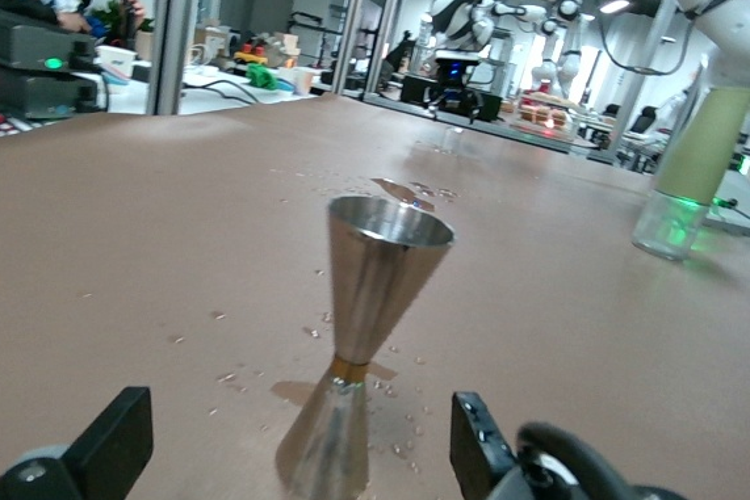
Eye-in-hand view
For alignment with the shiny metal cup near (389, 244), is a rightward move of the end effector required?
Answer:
Yes.
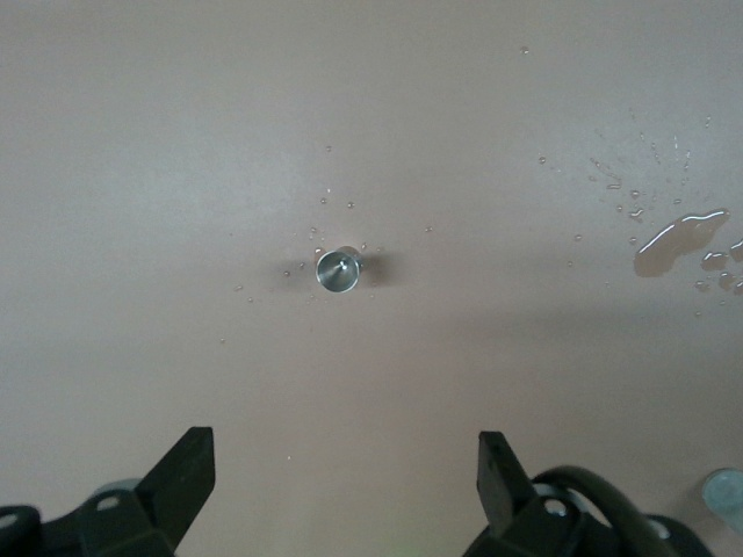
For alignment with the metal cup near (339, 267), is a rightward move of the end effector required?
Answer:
No.
